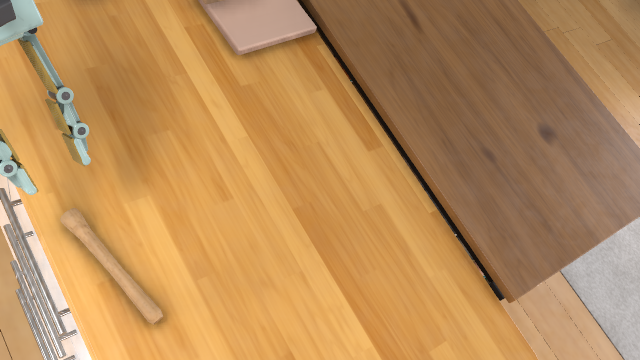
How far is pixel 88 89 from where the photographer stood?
0.994m

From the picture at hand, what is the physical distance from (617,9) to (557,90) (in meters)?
2.711

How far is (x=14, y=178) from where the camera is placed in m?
0.731

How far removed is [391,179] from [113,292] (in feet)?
1.771

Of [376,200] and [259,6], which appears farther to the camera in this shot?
[259,6]

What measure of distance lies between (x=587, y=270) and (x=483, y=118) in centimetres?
149.7

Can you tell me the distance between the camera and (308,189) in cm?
105.0

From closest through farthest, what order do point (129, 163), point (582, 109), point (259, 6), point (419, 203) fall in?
point (129, 163) → point (419, 203) → point (259, 6) → point (582, 109)

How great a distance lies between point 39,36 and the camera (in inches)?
39.85

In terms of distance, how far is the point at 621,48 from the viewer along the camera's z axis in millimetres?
3439

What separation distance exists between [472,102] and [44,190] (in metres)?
0.856

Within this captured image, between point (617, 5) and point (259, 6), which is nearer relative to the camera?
point (259, 6)

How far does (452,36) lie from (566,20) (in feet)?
7.754

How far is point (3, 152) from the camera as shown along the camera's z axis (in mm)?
707

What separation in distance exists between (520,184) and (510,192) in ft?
0.125

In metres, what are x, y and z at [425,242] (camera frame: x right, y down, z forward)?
(0.192, 0.114, 1.082)

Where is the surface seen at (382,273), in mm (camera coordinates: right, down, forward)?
(107, 160, 1017)

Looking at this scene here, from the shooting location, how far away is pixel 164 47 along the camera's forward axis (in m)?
1.095

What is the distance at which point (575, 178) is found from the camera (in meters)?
1.271

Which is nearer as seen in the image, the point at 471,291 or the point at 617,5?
the point at 471,291

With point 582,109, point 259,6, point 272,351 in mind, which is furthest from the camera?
point 582,109

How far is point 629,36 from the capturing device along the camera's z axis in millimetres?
3540

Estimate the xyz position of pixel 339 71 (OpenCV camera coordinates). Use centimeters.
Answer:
(4.0, -22.4, 122.5)
